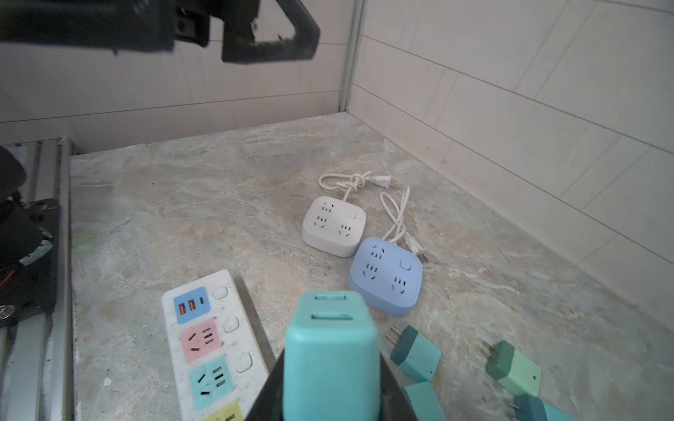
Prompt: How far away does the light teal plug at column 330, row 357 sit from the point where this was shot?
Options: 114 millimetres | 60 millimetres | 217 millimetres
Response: 60 millimetres

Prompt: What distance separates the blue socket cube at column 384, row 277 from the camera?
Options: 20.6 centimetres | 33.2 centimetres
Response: 33.2 centimetres

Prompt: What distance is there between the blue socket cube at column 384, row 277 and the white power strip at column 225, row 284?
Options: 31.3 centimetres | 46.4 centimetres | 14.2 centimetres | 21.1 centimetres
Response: 21.1 centimetres

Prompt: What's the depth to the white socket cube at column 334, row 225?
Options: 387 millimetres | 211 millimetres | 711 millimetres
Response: 387 millimetres

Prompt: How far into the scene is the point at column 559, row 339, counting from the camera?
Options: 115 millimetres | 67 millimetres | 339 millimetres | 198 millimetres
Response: 339 millimetres

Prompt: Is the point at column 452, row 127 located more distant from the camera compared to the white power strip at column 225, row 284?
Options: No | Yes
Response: Yes

